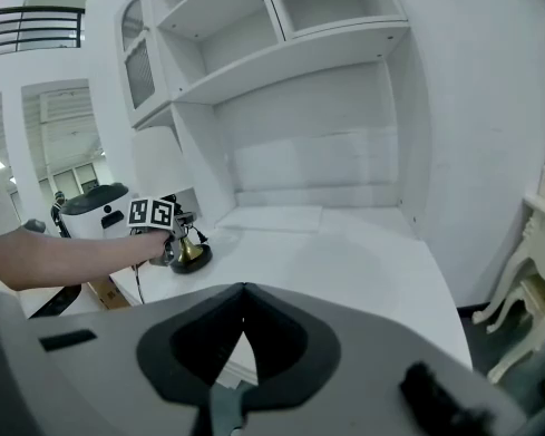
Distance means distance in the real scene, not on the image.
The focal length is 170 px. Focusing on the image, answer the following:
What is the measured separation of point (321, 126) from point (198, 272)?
631mm

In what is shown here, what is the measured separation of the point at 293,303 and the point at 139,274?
565 millimetres

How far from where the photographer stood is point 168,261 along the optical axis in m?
0.354

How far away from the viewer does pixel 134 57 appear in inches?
13.93

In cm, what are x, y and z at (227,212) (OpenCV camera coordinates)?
(-20.4, -2.4, 75.4)

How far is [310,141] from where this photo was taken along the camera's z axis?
59.7cm

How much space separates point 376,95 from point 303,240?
54.0cm

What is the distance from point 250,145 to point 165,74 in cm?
43.2

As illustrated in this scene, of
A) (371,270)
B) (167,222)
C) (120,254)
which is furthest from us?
(371,270)

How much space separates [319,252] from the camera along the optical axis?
45.2 centimetres

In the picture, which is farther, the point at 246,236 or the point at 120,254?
the point at 246,236

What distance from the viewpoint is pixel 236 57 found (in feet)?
1.624

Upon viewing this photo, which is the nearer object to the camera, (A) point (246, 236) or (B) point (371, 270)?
(B) point (371, 270)

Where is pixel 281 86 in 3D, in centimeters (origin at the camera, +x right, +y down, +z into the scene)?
(5.0, -48.6, 52.6)

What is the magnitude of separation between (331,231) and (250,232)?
0.270 meters

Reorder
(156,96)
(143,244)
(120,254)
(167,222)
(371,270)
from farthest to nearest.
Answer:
(156,96)
(371,270)
(167,222)
(143,244)
(120,254)

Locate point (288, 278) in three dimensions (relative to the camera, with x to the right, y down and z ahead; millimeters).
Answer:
(38, 140, 389)

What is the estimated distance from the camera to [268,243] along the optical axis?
20.39 inches

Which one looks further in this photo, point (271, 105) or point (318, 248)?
point (271, 105)

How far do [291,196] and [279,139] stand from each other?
0.239 meters

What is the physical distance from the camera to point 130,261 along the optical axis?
0.267 m

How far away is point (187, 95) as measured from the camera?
1.390 ft

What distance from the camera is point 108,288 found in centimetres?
63.5
